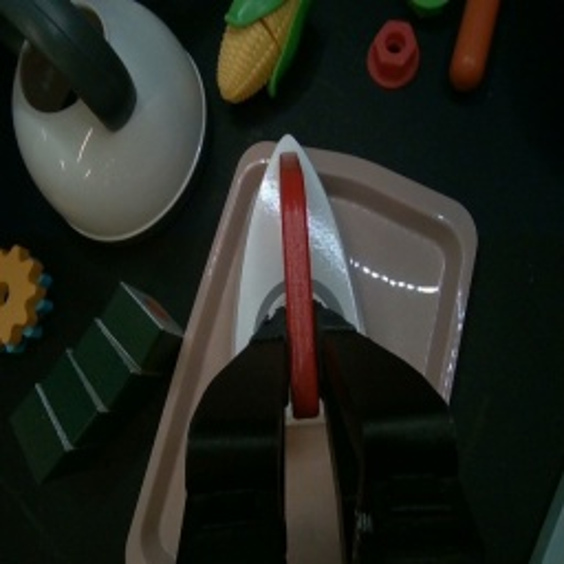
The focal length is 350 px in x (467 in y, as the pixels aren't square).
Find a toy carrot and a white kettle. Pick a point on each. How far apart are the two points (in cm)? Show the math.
Toy carrot: pixel (474, 38), depth ≈ 20.1 cm
White kettle: pixel (98, 122), depth ≈ 18.4 cm
Offset across the image ≈ 21.6 cm
Depth offset = 20.1 − 18.4 = 1.7 cm
Total distance = √(offset across the image² + depth offset²) = √(21.6² + 1.7²) = 21.7 cm
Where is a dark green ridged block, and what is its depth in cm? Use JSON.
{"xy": [89, 386], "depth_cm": 18.9}
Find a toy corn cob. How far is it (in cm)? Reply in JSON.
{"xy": [265, 45], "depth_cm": 21.1}
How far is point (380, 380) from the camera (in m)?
0.085
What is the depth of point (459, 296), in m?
0.187
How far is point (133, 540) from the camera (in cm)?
19.4
